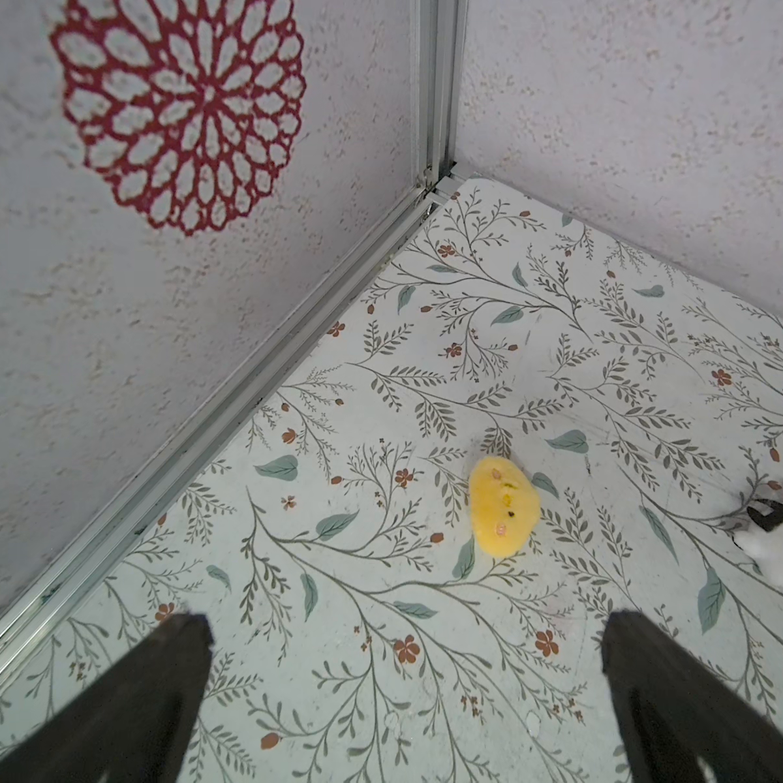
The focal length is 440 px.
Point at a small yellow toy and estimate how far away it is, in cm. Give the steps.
Location: (502, 493)
Edges: (470, 508), (539, 505)
Span in the image = √((539 − 470)² + (508 − 505)²) = 69 px
True span ≈ 4.7 cm
Distance = focal length × true span / span in the image = 440 × 4.7 / 69 = 30.0 cm
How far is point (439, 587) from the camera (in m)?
0.294
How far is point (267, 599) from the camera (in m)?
0.293
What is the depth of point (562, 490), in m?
0.323
